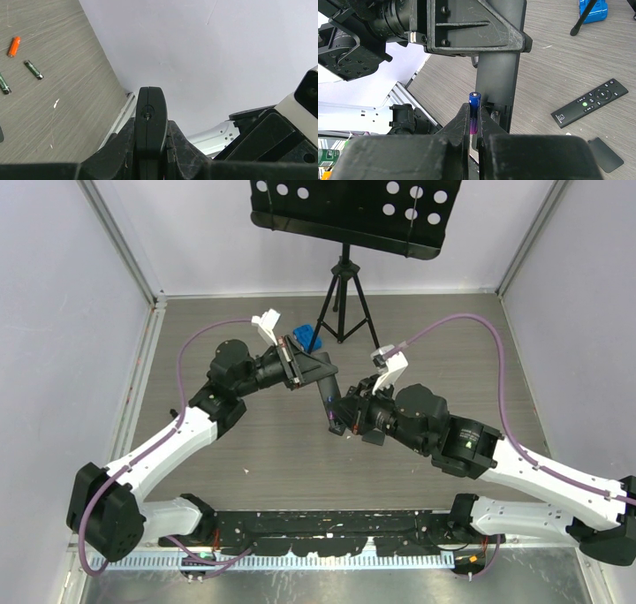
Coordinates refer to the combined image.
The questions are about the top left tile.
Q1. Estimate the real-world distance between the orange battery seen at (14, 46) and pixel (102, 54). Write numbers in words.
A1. three hundred sixteen millimetres

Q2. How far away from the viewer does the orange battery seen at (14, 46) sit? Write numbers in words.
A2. four hundred thirty-four millimetres

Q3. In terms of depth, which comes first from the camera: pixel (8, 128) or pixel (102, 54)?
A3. pixel (8, 128)

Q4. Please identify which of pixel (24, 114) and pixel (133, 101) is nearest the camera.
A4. pixel (24, 114)

